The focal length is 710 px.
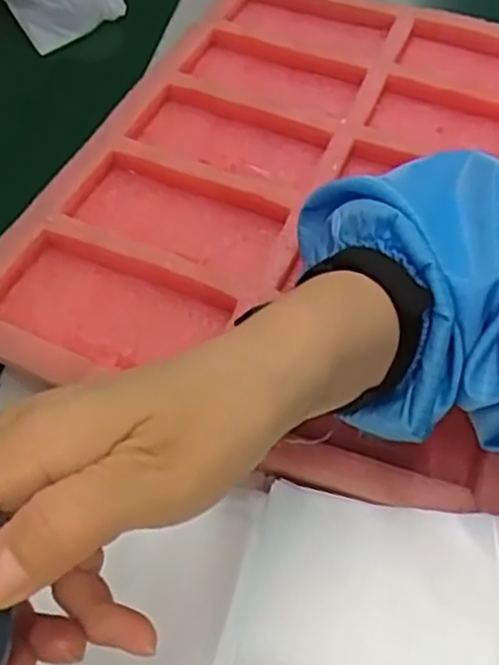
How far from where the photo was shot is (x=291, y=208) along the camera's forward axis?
1.537 ft

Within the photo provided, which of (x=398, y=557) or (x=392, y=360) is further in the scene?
(x=398, y=557)

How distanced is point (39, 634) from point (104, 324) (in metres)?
0.235

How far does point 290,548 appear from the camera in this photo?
1.124 ft

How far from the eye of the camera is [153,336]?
0.432 meters

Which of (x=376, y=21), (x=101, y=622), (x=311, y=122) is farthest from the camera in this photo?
(x=376, y=21)

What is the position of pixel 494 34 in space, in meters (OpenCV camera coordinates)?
(0.204, -0.248, 0.566)

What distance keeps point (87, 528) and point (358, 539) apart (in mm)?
194

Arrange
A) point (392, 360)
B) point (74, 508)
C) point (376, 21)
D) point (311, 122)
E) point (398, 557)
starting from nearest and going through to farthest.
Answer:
point (74, 508)
point (392, 360)
point (398, 557)
point (311, 122)
point (376, 21)

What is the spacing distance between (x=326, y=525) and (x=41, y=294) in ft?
0.733

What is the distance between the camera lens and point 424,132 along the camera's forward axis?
534 mm

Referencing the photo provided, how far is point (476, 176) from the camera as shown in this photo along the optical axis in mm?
363

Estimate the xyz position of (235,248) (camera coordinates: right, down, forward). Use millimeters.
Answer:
(-9, -56, 467)

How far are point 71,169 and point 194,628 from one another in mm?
303

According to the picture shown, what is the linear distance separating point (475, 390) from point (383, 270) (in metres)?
0.075

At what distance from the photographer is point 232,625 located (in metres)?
0.327

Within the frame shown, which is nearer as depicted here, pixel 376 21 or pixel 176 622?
pixel 176 622

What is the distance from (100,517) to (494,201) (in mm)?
253

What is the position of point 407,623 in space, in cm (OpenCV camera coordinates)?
(7.1, 12.9, 32.9)

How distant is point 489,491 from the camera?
0.367m

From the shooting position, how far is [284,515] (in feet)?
1.150

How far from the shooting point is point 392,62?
0.543m

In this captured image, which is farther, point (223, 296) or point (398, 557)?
point (223, 296)
